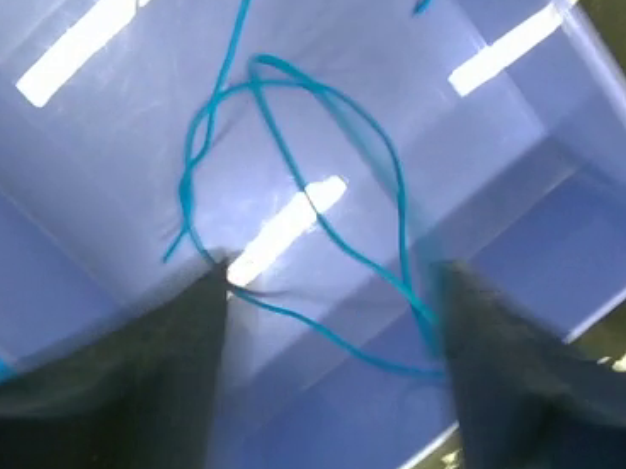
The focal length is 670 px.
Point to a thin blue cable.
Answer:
(261, 68)

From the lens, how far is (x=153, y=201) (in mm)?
233

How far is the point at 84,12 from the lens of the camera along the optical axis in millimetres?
209

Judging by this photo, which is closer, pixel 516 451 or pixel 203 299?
pixel 516 451

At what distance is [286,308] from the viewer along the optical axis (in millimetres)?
254

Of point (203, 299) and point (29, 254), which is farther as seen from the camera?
point (29, 254)

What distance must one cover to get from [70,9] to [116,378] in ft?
0.517

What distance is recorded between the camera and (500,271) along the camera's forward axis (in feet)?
0.767

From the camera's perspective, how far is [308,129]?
0.756 ft

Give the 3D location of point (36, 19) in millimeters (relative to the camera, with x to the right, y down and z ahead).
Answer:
(-87, -68, 208)

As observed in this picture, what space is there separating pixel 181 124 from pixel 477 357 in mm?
148

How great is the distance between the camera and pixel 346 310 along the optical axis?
0.843ft

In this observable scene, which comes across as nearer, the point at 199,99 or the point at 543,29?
the point at 543,29

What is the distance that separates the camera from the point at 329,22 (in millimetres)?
218

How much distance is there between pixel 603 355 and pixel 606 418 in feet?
0.777

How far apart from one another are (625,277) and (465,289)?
8.7cm

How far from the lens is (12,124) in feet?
0.716

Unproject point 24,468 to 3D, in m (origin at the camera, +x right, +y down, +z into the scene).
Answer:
(-0.027, 0.022, 0.065)
